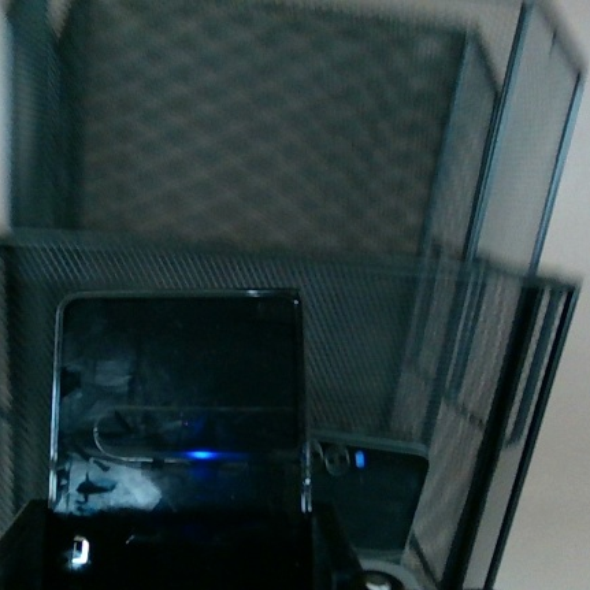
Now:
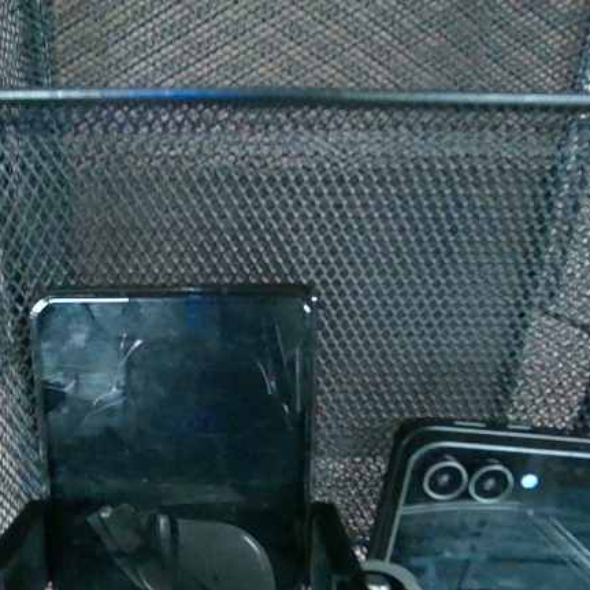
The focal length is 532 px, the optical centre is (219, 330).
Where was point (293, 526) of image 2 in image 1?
moved
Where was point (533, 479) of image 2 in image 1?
[361, 460]
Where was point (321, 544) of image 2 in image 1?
on the gripper
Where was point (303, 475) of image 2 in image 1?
moved
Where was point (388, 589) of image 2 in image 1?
on the gripper
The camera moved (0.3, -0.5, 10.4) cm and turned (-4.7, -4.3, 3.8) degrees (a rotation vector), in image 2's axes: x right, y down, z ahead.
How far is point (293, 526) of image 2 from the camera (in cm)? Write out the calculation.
Same point in image 1: it moved, so can't triangulate
Depth by eye ~ 15.0 cm
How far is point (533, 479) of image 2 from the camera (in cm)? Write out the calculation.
Same point in image 1: (361, 460)
Lens distortion: small
With the camera's turn undone = (361, 460) rotated by (4.7, 4.3, -3.8) degrees = (409, 406)
Shift in x = 409 - 533 = -124 px
Pixels from centre = 409 - 219 = 190 px
Depth = (focal length * move right - pixels from centre * move ahead) / shift = (532 * 0.3 - 190 * 10.4) / (-124) = (159.6 - 1976) / (-124) = -1816.4 / (-124) = 14.6 cm
